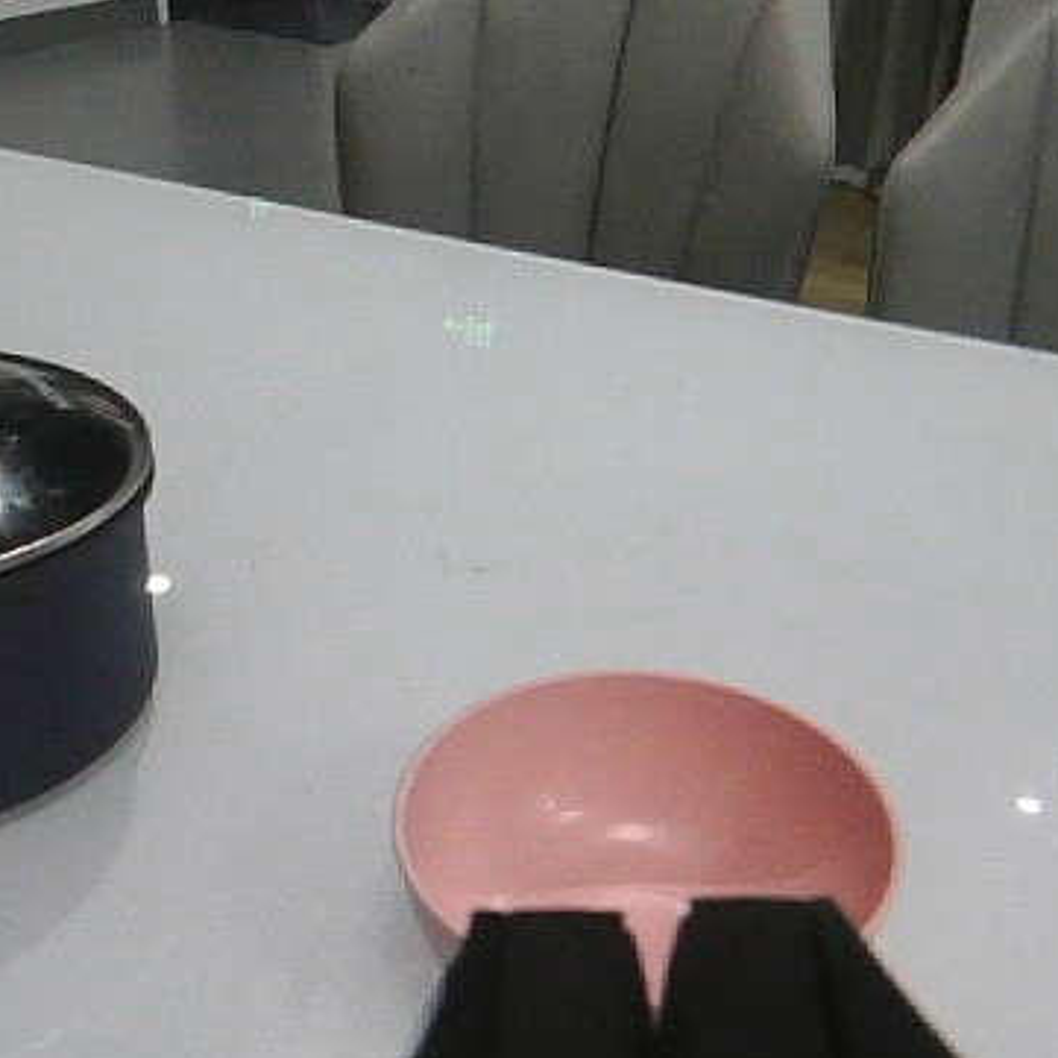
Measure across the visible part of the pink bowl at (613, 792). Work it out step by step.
Actual size ≈ 13.5 cm
Edges: (397, 836), (898, 836)
Size in pixels = 898 − 397 = 501 px
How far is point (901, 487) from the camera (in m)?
0.70
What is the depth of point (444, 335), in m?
0.82
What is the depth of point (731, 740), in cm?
44.4
